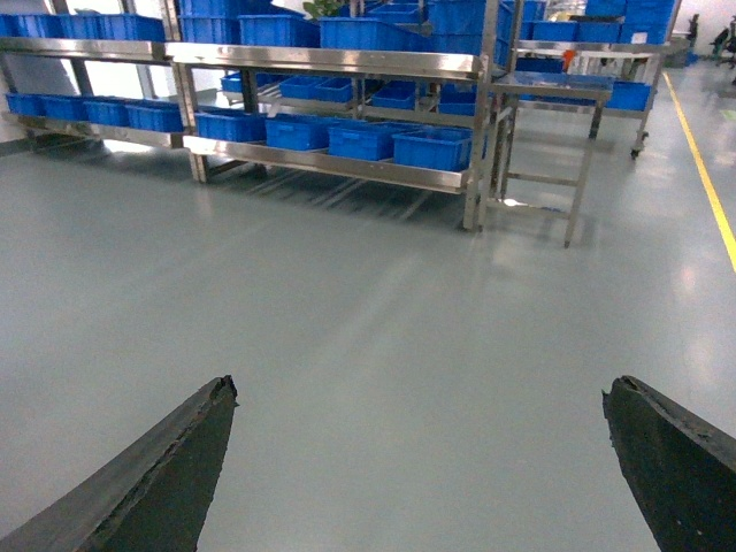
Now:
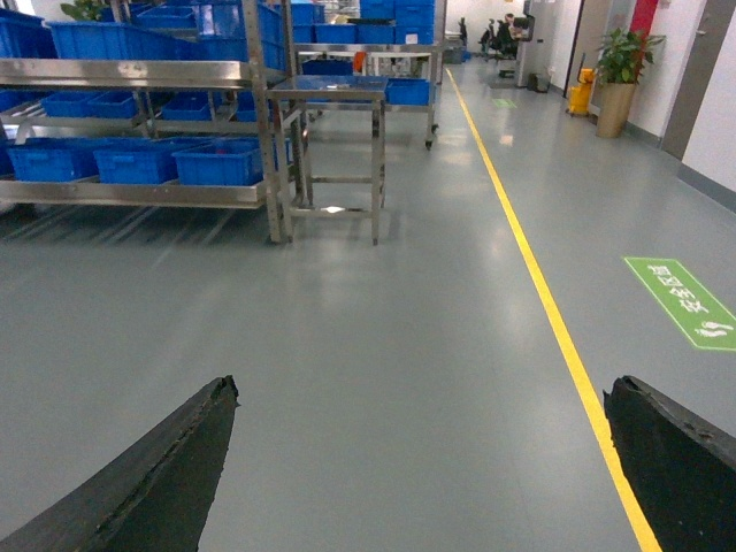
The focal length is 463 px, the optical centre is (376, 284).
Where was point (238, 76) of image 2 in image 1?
[469, 68]
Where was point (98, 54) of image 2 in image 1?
[352, 45]
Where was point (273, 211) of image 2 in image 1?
[471, 198]
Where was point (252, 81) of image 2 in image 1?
[479, 74]
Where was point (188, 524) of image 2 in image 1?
on the gripper
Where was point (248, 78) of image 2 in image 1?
[476, 71]
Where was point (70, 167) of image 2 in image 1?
[307, 139]
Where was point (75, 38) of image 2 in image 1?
[337, 31]
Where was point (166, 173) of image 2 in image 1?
[383, 151]
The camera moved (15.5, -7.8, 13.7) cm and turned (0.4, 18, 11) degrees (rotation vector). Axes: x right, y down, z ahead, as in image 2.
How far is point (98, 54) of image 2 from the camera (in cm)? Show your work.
Same point in image 1: (352, 45)
Lens distortion: small
Without the rotation = (352, 45) rotated by (-0.4, -18, -11) degrees = (149, 53)
Disparity in x = 149 - 98 = 51 px
Pixels from centre = 149 - 376 = -227 px
Depth = (focal length * move right - pixels from centre * move ahead) / disparity = (463 * 15.5 - (-227) * 13.7) / 51 = (7176.5 - (-3109.9)) / 51 = 10286.4 / 51 = 201.7 cm
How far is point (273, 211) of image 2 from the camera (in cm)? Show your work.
Same point in image 1: (471, 198)
Lens distortion: small
Without the rotation = (471, 198) rotated by (-0.4, -18, -11) degrees = (307, 200)
Disparity in x = 307 - 273 = 34 px
Pixels from centre = 307 - 376 = -69 px
Depth = (focal length * move right - pixels from centre * move ahead) / disparity = (463 * 15.5 - (-69) * 13.7) / 34 = (7176.5 - (-945.3)) / 34 = 8121.8 / 34 = 238.9 cm
